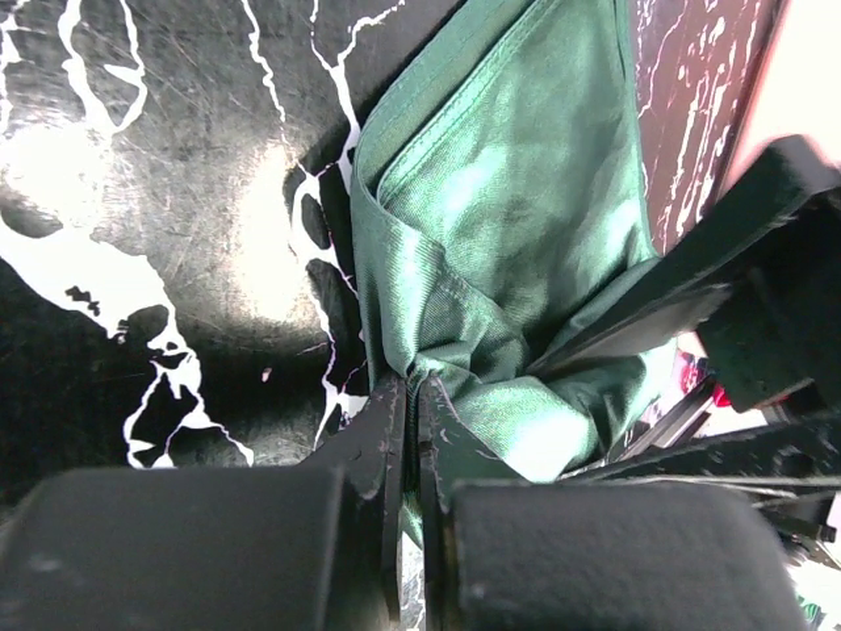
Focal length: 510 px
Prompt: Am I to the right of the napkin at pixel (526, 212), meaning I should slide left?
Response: no

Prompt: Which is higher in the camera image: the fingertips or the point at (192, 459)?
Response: The fingertips are higher in the camera image.

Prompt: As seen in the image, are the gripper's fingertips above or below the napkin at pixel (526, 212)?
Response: In the image, the gripper's fingertips are below the napkin at pixel (526, 212).

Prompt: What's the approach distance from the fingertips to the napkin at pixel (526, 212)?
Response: The napkin at pixel (526, 212): 2.8 in.

